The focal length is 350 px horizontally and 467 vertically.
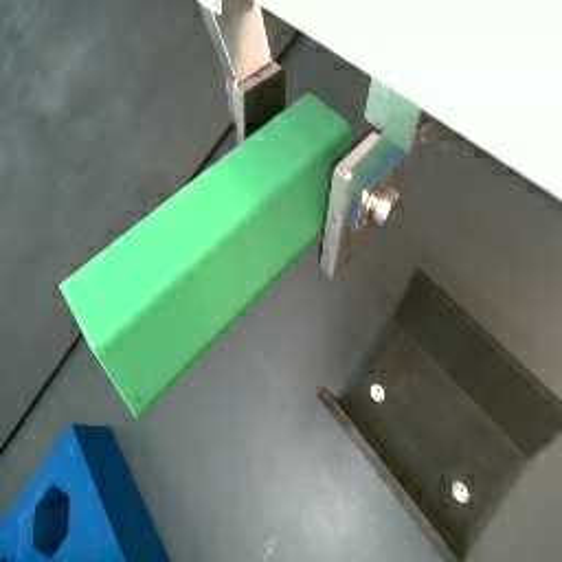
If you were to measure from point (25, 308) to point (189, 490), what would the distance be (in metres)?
0.238

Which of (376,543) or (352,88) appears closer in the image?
(376,543)

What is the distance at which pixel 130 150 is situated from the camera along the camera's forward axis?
0.375 metres

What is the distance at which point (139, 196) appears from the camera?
1.271 feet

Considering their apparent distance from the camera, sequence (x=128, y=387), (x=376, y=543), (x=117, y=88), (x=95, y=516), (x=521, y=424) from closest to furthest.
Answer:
1. (x=128, y=387)
2. (x=521, y=424)
3. (x=376, y=543)
4. (x=95, y=516)
5. (x=117, y=88)

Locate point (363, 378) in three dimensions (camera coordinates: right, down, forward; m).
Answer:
(0.074, 0.060, 0.287)

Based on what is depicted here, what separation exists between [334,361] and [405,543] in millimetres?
116

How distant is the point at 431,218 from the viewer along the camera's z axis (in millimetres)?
309

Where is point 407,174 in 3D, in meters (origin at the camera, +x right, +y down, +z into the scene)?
(0.127, -0.078, 0.326)

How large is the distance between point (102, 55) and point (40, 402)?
0.987 feet

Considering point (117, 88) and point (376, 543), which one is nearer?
point (376, 543)

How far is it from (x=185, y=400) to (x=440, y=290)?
243 millimetres

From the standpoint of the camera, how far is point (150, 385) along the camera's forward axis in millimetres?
114

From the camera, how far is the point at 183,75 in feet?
1.232

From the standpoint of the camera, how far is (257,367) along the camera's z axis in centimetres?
32.5

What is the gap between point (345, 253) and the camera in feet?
0.469

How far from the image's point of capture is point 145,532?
1.000 ft

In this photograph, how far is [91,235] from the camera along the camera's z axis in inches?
14.97

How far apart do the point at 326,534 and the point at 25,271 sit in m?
0.362

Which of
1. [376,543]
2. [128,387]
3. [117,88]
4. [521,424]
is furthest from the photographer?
[117,88]

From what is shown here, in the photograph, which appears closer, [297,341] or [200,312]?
[200,312]

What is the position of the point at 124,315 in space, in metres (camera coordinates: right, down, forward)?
(-0.044, 0.007, 0.099)
